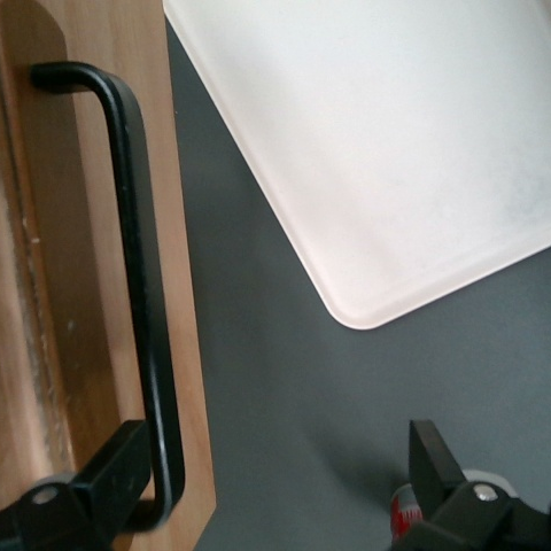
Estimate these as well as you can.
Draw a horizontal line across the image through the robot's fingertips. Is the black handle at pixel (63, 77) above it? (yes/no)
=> Yes
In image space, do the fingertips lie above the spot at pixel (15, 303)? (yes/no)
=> No
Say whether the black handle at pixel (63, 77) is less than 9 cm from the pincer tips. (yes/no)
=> No
